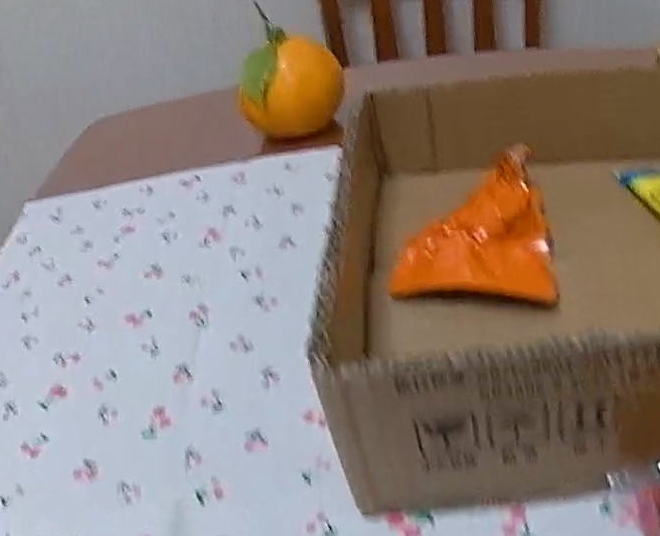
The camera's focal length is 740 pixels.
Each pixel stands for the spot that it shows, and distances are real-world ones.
dist pixel (187,399) to pixel (78,321) ... 11.8 cm.
d(pixel (494,19), pixel (317,93)) ... 78.6 cm.
distance from camera to pixel (187,399) ... 35.3 cm.
nearest pick (pixel (43,102), pixel (317,93)) ... Pixel (317,93).
